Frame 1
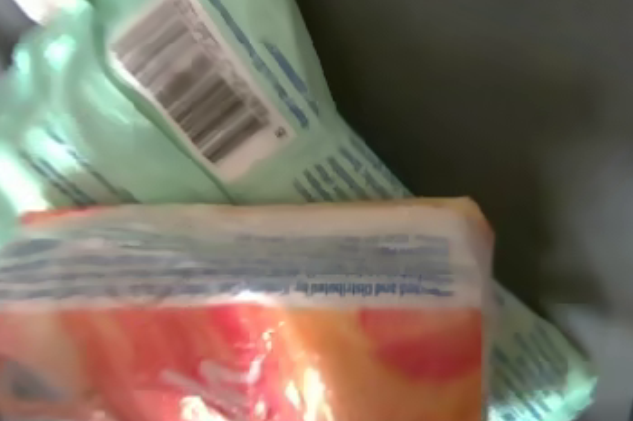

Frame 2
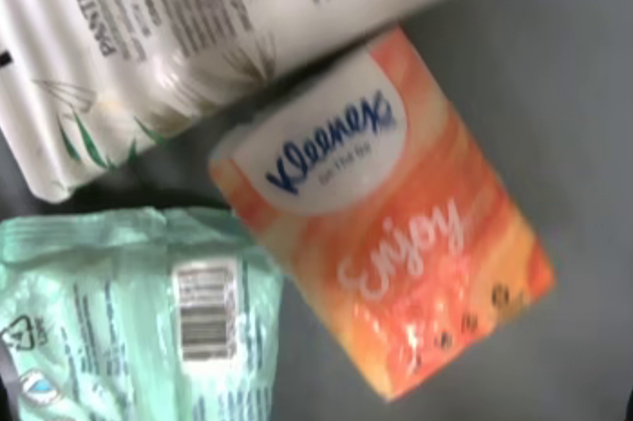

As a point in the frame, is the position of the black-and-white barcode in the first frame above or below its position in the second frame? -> above
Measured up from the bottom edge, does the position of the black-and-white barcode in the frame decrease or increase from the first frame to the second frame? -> decrease
